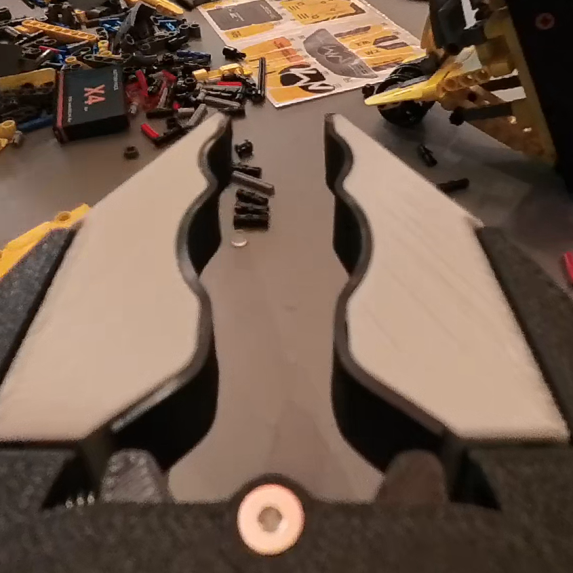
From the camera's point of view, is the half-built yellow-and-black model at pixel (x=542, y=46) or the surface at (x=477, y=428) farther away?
the half-built yellow-and-black model at pixel (x=542, y=46)
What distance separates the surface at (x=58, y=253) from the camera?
9.0 centimetres
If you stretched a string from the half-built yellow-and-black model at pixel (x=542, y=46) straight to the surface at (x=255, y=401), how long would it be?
18.2 centimetres
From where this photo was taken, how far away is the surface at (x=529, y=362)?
7.6 centimetres
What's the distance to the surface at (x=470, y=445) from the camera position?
6.8 centimetres
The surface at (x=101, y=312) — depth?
8.1 centimetres
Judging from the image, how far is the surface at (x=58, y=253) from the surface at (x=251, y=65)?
29.5 centimetres
